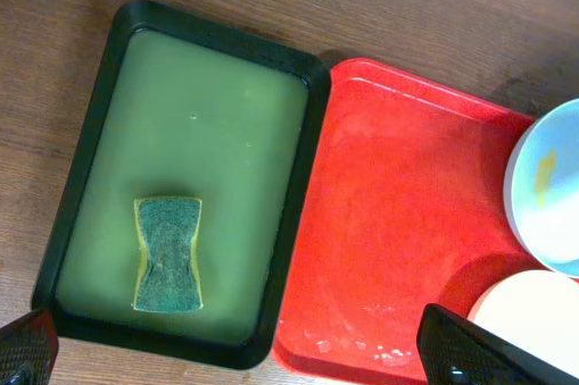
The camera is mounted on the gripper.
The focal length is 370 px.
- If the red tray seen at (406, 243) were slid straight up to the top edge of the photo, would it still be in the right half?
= yes
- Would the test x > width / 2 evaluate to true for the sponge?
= no
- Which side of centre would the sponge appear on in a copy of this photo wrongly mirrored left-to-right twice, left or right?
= left
